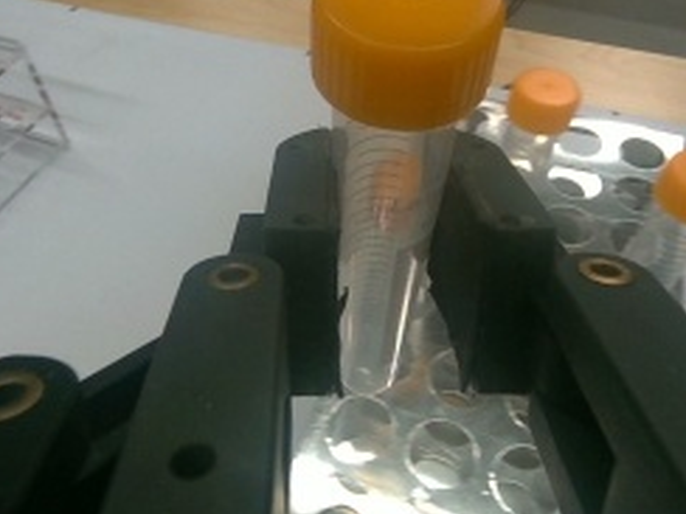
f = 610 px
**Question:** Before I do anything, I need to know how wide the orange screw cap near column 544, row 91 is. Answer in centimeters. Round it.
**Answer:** Somewhere near 2cm.

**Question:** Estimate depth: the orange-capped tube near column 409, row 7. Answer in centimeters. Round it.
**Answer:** Maybe 6cm.

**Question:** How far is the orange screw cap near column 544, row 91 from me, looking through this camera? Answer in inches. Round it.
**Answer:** Roughly 7in.

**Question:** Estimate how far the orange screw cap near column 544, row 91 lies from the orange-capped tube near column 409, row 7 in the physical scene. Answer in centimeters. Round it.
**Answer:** Straight line: 14cm.

